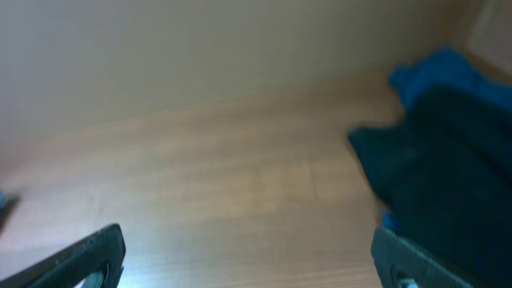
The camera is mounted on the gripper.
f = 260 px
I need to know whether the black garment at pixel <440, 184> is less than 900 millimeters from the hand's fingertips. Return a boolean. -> true
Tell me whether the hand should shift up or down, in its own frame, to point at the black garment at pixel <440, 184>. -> down
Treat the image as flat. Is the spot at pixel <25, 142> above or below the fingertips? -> above
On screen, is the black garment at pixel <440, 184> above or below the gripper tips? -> above
